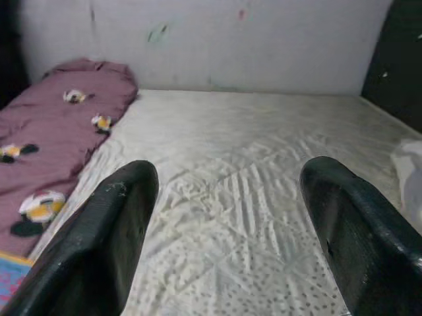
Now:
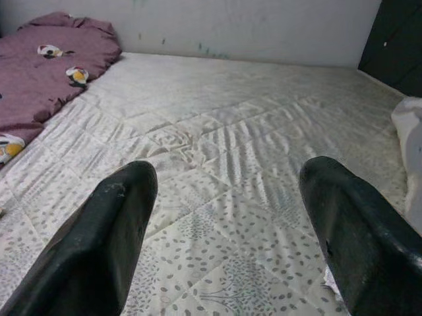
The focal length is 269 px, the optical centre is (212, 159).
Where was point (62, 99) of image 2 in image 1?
[91, 148]
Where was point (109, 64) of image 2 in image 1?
[128, 105]
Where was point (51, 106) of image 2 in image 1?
[82, 158]
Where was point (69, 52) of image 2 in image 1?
[91, 96]
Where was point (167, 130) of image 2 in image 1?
[186, 178]
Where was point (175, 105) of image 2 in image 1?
[191, 148]
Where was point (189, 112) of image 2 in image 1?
[204, 157]
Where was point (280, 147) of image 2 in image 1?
[289, 192]
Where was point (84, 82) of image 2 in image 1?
[108, 128]
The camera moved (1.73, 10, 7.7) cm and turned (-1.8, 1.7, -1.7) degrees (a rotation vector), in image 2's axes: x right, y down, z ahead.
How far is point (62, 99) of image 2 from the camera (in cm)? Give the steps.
In image 1: (91, 148)
Lens distortion: small
With the camera's turn undone = (91, 148) rotated by (1.8, -1.7, 1.7) degrees = (82, 136)
Shift in y = 136 - 99 = 37 px
Pixels from centre = 136 - 159 = -23 px
Depth = (focal length × move down - pixels from centre × move ahead) / shift = (269 × 10 - (-23) × 7.7) / 37 = (2690 - (-177.1)) / 37 = 2867.1 / 37 = 77.5 cm
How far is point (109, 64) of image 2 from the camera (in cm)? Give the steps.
In image 1: (128, 105)
Lens distortion: small
With the camera's turn undone = (128, 105) rotated by (1.8, -1.7, 1.7) degrees = (120, 93)
Shift in y = 93 - 64 = 29 px
Pixels from centre = 93 - 159 = -66 px
Depth = (focal length × move down - pixels from centre × move ahead) / shift = (269 × 10 - (-66) × 7.7) / 29 = (2690 - (-508.2)) / 29 = 3198.2 / 29 = 110.3 cm
